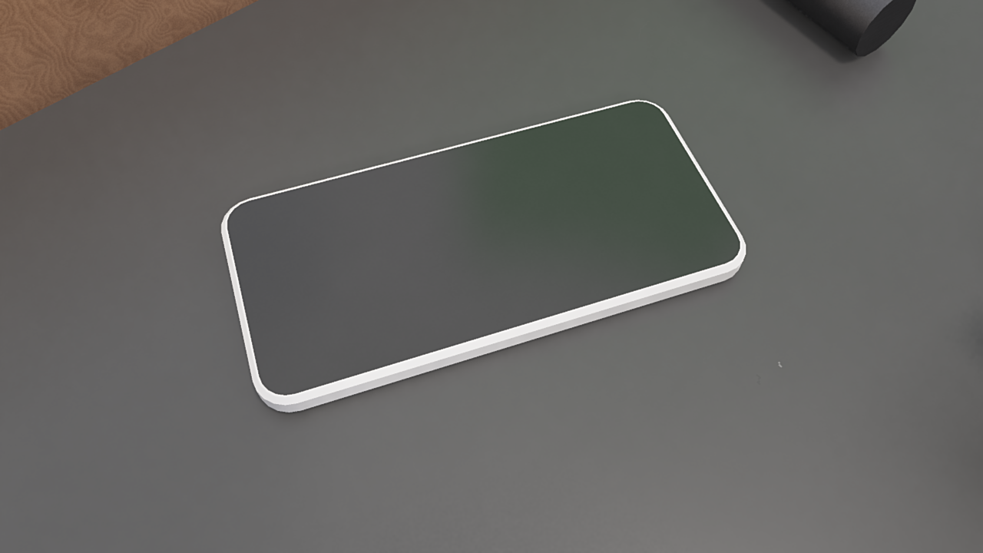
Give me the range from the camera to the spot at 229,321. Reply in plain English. As far as I can tell, the spot at 229,321 is 23.7 cm from the camera.
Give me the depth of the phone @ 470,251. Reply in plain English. The estimated depth of the phone @ 470,251 from the camera is 24.0 cm.
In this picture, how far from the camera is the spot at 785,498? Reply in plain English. The depth of the spot at 785,498 is 21.1 cm.
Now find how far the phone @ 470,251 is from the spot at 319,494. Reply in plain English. As the crow flies, the spot at 319,494 to the phone @ 470,251 is 7.9 cm.
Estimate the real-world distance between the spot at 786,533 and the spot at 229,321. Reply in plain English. The direct distance between the spot at 786,533 and the spot at 229,321 works out to 16.1 cm.
